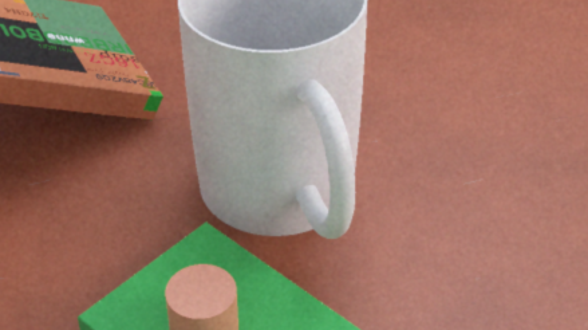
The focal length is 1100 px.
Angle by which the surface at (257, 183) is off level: 88°
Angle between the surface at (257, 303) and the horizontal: 0°
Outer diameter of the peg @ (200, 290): 2.8 centimeters
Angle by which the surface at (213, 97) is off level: 89°
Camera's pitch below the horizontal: 43°
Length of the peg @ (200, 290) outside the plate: 2.2 centimeters
